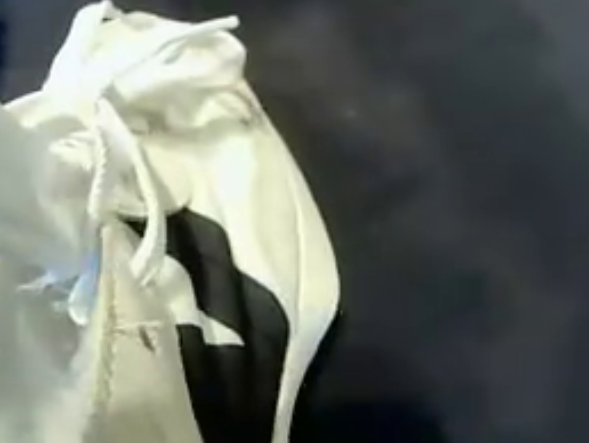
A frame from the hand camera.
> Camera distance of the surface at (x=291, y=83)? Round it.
9 inches
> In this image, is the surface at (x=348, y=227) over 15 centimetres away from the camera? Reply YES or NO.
YES
